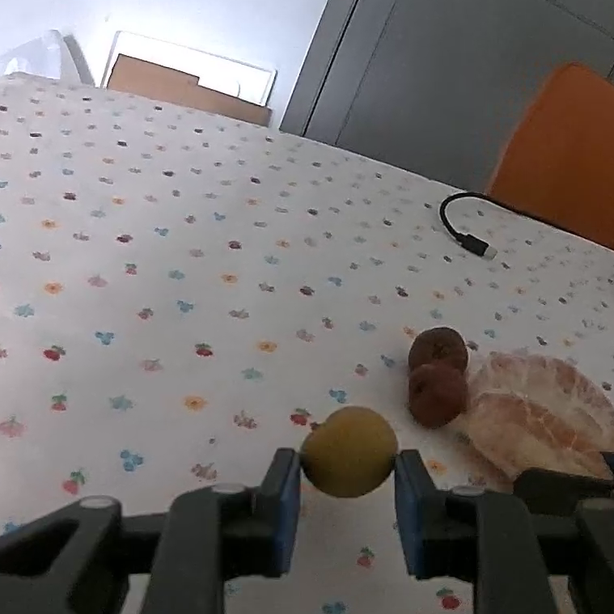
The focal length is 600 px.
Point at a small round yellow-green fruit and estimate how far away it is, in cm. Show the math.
Pixel: (350, 454)
Edge pixels: (322, 422), (379, 484)
Size in the image = sqrt((379 - 322)**2 + (484 - 422)**2) = 84 px
Physical size ~ 2.2 cm
Depth = focal length * physical size / size in the image = 600 * 2.2 / 84 = 15.7 cm
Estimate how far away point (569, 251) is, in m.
0.50
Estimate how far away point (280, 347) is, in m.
0.24
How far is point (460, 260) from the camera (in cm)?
38.2
